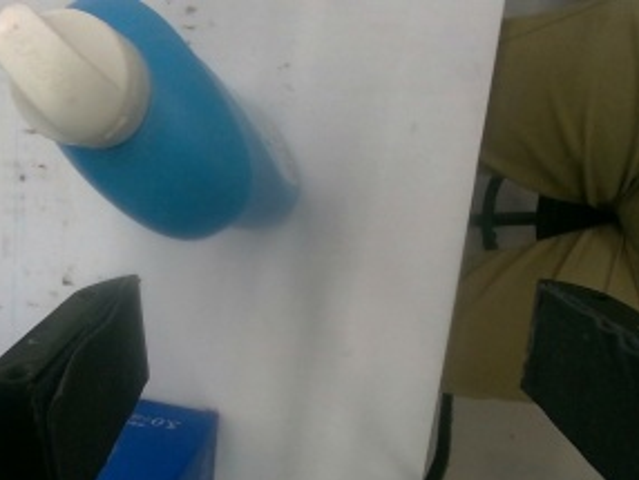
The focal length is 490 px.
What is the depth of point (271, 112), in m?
0.302
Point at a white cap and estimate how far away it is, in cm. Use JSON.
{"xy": [74, 65], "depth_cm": 11.5}
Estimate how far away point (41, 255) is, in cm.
33.5
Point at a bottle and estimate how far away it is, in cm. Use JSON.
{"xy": [119, 94], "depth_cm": 12.1}
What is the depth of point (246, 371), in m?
0.328
